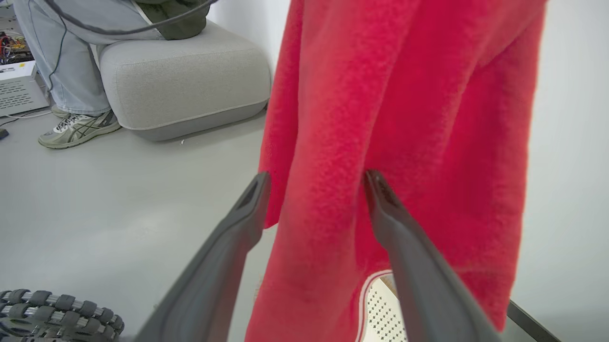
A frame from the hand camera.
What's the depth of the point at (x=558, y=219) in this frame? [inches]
Looks like 15 inches.
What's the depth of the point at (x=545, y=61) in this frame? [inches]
Looks like 14 inches.
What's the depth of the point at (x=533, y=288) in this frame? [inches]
Looks like 17 inches.
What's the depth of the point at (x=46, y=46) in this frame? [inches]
Looks like 25 inches.
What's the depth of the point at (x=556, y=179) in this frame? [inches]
Looks like 15 inches.
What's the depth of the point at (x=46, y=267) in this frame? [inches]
Looks like 16 inches.
